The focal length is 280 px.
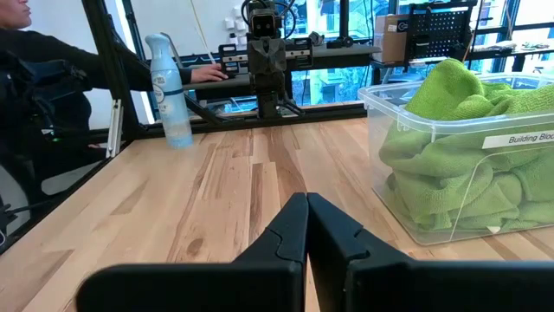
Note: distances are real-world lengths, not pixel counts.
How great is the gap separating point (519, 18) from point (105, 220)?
489.9 centimetres

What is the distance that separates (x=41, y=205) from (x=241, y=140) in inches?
15.19

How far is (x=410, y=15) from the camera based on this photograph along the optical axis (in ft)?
7.324

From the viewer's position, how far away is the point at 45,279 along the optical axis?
310 millimetres

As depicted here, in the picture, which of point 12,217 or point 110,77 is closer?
point 12,217

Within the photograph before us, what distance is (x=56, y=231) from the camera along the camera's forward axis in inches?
15.40

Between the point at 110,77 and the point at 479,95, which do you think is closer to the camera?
the point at 479,95

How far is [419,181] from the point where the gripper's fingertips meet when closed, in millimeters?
239

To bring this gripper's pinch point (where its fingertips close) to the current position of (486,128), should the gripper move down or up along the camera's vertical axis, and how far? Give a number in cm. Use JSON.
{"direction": "up", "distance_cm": 4.3}

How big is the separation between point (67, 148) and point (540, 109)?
97.4 cm

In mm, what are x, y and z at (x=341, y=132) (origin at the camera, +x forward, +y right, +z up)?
(677, 139, 60)

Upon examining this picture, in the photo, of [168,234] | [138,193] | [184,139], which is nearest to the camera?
[168,234]

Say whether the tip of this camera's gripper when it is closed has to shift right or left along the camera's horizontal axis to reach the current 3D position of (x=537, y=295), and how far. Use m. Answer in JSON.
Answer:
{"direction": "right", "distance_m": 0.022}

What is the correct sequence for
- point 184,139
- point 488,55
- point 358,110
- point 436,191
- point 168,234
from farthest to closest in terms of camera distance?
1. point 488,55
2. point 358,110
3. point 184,139
4. point 168,234
5. point 436,191

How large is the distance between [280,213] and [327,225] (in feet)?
0.048

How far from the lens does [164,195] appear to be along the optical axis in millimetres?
463

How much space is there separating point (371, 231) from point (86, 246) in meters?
0.362

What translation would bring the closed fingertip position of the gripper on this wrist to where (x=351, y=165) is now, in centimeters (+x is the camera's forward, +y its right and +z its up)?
(40.1, 11.1, 0.3)

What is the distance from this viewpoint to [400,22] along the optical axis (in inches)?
89.26

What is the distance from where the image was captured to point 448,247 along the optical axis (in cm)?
31.1

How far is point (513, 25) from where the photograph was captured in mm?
3548

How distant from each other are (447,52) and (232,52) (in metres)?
2.408

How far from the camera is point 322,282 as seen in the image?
0.080 meters

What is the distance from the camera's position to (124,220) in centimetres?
40.6

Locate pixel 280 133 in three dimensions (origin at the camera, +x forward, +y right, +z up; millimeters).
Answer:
(697, -7, 58)

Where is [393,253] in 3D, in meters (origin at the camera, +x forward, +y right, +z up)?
(0.062, 0.024, -0.021)

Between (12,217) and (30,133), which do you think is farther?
(30,133)
